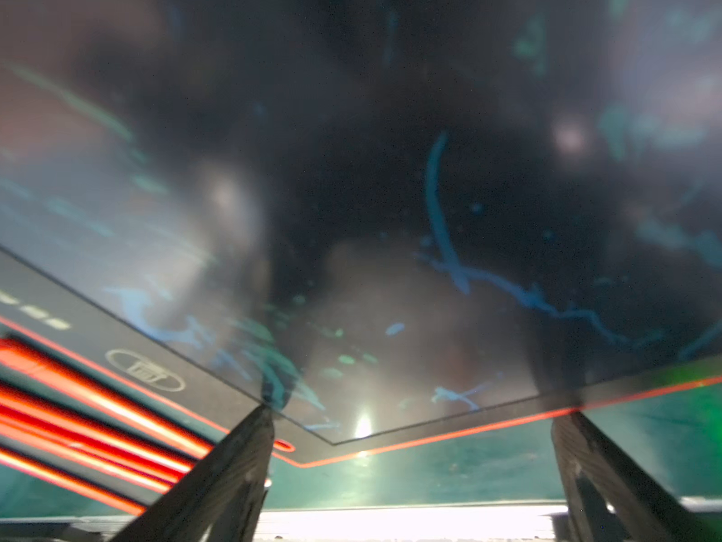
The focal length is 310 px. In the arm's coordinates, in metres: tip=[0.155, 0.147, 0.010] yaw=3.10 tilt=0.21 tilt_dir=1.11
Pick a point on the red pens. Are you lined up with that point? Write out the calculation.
Red pens: at (88, 394)
Spot straight below the gripper: (408, 411)
Gap right in the picture ≈ -0.108 m
Gap up in the picture ≈ 0.000 m
Picture right, in the arm's axes = (cos(yaw), sin(yaw)) = (cos(3.10), sin(3.10)) = (-0.999, 0.042)
Picture up, in the arm's axes = (-sin(yaw), cos(yaw)) = (-0.042, -0.999)
Move = gap right × picture right + gap up × picture up = -0.108 × (-0.999, 0.042) + 0.000 × (-0.042, -0.999) = (0.108, -0.005) m
Target = tip + move = (0.155, 0.147) + (0.108, -0.005) = (0.263, 0.142) m
Length of the move = √(0.108² + (-0.005)²) = 0.108 m
Lined up (within 0.02 m)? 0.108 ≥ 0.02, so no
